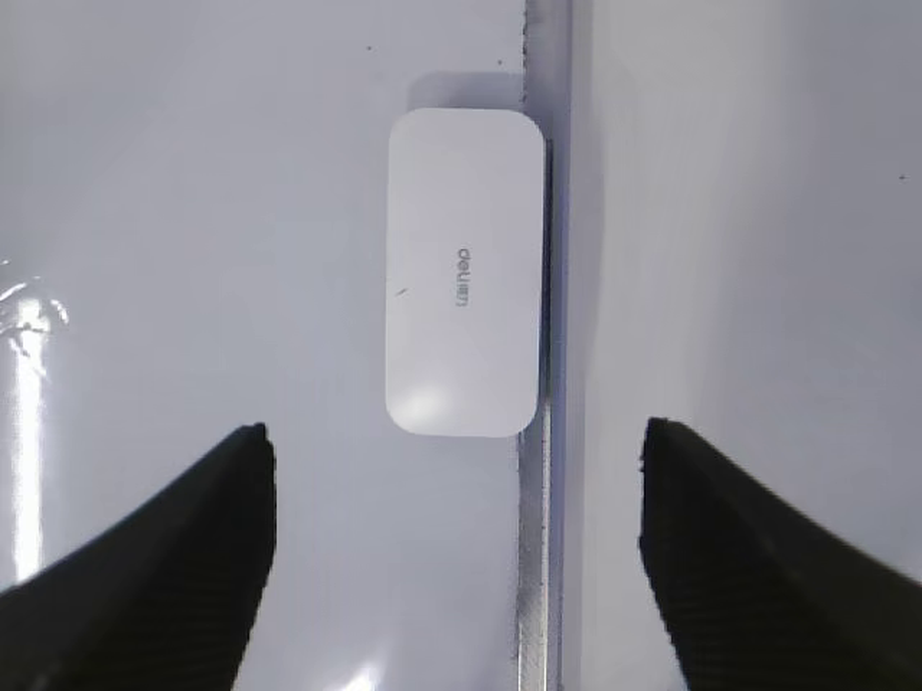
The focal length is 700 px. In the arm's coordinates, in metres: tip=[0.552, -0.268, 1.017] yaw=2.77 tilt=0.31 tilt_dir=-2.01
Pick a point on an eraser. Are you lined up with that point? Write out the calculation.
Eraser: at (464, 272)
Spot straight below the gripper: (440, 335)
Offset right in the image ≈ 0.010 m
Offset up in the image ≈ 0.025 m
Image right, in the arm's axes = (cos(yaw), sin(yaw)) = (cos(2.77), sin(2.77)) = (-0.932, 0.363)
Image up, in the arm's axes = (-sin(yaw), cos(yaw)) = (-0.363, -0.932)
Move = offset right × image right + offset up × image up = 0.010 × (-0.932, 0.363) + 0.025 × (-0.363, -0.932) = (-0.018, -0.020) m
Target = tip + move = (0.552, -0.268) + (-0.018, -0.020) = (0.534, -0.288) m
Length of the move = √((-0.018)² + (-0.020)²) = 0.027 m
Lined up (within 0.02 m)? 0.027 ≥ 0.02, so no
